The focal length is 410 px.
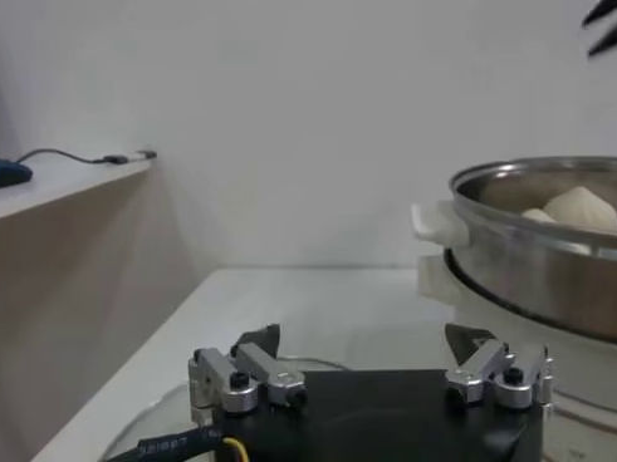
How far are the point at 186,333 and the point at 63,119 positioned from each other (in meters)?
0.468

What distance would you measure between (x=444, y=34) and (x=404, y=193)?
0.818 feet

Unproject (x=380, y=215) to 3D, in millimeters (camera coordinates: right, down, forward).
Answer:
(125, -27, 707)

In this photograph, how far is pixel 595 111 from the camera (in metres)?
0.587

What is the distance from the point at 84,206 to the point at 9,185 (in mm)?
252

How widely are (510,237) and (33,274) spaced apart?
91.8 centimetres

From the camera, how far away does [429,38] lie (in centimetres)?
60.3

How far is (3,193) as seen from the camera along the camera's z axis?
0.526 meters

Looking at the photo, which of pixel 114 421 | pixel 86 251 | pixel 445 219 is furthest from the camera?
pixel 86 251

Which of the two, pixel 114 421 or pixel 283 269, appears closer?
pixel 114 421

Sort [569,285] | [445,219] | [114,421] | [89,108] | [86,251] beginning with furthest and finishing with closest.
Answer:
[86,251] > [89,108] > [114,421] > [445,219] > [569,285]

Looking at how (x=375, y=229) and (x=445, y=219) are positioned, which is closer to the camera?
(x=445, y=219)

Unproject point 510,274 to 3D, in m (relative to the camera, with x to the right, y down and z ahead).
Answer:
(0.149, 0.032, 0.291)

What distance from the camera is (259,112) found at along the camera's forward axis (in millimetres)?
694

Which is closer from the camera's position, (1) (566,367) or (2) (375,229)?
(1) (566,367)

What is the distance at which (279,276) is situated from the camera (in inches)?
28.86

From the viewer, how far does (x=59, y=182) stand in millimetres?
587

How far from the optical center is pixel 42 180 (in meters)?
0.590

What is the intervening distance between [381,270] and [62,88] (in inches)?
25.18

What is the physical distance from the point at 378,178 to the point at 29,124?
25.00 inches

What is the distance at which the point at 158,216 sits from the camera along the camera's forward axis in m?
0.787

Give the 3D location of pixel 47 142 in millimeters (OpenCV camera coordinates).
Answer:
(-473, -161, 787)

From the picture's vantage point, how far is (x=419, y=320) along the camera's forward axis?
0.561 metres
